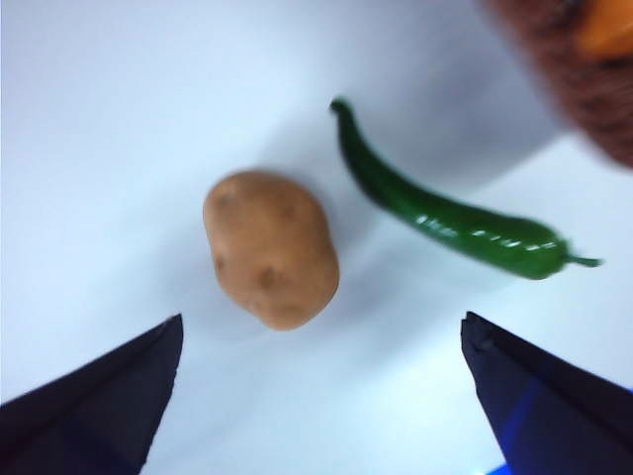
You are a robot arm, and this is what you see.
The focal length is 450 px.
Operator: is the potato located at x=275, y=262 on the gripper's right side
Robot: no
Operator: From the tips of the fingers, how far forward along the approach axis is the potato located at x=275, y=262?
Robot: 7.2 cm
